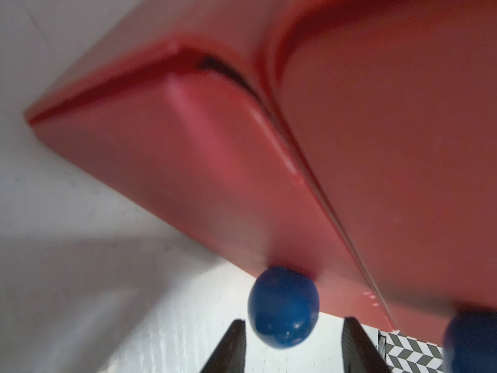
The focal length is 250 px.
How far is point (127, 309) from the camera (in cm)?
9.1
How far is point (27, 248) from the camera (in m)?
0.06
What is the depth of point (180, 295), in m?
0.11
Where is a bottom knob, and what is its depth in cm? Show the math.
Position in the image: (283, 306)
Edges: (250, 292), (315, 324)
Apparent span = √((315 - 250)² + (324 - 292)²) = 72 px
True span ≈ 2.9 cm
Distance = focal length × true span / apparent span = 250 × 2.9 / 72 = 10.1 cm
